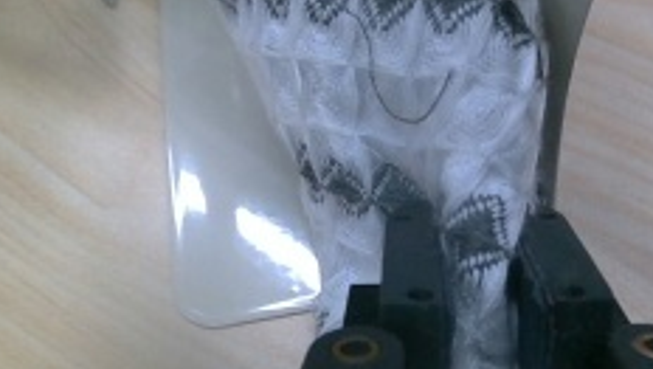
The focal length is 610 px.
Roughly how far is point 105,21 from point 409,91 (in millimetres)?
112

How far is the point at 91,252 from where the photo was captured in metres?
0.146

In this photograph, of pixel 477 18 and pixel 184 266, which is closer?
pixel 477 18

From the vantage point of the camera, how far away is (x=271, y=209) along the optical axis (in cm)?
14.7

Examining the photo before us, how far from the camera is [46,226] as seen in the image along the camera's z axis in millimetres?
150

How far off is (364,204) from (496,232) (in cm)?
2.8

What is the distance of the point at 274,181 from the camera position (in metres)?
0.150

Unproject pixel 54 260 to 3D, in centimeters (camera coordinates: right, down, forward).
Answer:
(-6.0, 1.7, 14.6)

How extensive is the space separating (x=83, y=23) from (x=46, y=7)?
0.012 meters

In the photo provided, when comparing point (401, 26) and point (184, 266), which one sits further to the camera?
point (184, 266)

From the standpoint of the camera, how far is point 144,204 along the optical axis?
0.495ft

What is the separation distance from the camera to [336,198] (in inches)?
4.49

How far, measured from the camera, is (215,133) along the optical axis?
15.8 cm

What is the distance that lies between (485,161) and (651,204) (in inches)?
2.90

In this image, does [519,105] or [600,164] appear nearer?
[519,105]

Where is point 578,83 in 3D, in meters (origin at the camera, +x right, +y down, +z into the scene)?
(0.067, -0.027, 0.157)

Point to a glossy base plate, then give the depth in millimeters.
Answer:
(226, 218), 147 millimeters

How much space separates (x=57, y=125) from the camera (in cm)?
16.3
